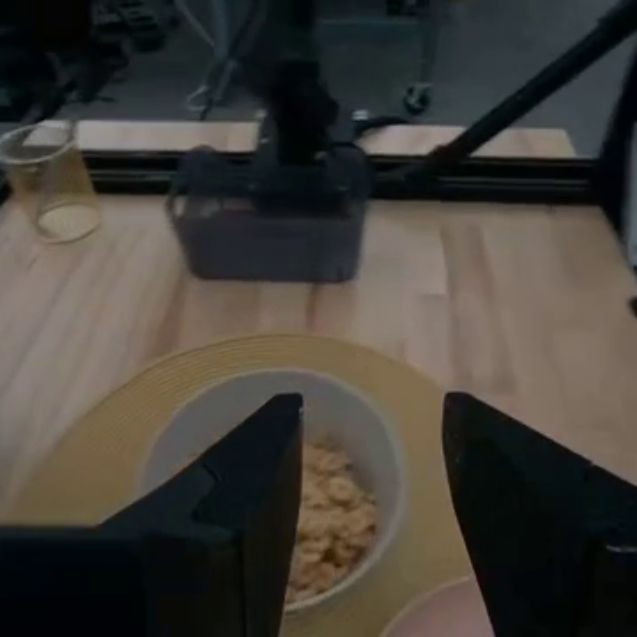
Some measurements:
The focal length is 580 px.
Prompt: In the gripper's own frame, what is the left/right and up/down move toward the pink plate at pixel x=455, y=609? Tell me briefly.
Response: Go 3in right and 10in down.

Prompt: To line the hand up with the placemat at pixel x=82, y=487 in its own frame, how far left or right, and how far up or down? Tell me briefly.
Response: It's 8in left and 8in down.

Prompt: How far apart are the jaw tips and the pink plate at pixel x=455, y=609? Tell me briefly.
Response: 12in.

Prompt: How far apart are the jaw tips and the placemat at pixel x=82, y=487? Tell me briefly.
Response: 15in.

